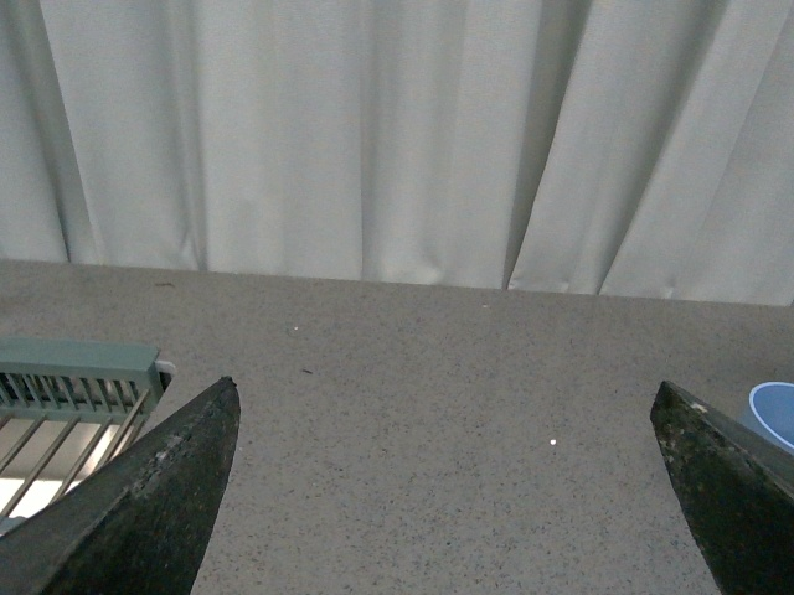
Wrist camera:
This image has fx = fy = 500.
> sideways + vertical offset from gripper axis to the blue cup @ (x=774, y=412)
28.8cm right and 19.5cm down.
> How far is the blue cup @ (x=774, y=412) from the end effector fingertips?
~40.8cm.
